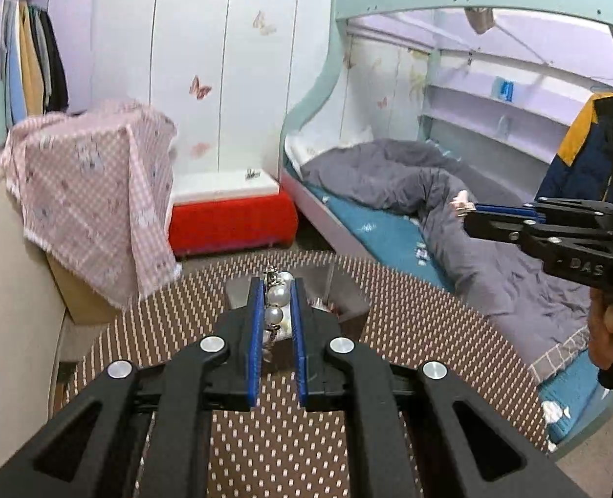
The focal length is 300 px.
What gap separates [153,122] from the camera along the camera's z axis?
1078 mm

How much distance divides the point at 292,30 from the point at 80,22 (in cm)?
116.4

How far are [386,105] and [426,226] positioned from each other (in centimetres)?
114.3

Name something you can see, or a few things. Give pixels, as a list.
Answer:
- pearl-and-silver-chain bracelet [275, 301]

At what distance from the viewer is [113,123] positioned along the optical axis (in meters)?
0.77

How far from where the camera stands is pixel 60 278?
88.6cm

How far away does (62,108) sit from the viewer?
92.8cm

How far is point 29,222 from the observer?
0.68 m

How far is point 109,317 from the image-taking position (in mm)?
1051

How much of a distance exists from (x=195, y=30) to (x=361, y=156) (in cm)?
112.8

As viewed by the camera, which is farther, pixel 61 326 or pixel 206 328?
pixel 61 326

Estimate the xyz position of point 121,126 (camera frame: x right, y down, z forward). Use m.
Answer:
(-0.559, -0.361, 0.737)

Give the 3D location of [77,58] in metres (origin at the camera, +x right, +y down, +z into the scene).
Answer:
(-1.086, -0.886, 0.909)

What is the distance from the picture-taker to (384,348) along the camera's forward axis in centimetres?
35.5

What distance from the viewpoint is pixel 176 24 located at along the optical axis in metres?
1.11

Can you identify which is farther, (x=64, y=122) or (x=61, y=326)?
(x=61, y=326)

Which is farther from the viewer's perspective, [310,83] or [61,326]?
[310,83]

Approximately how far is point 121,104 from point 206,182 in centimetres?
61.4
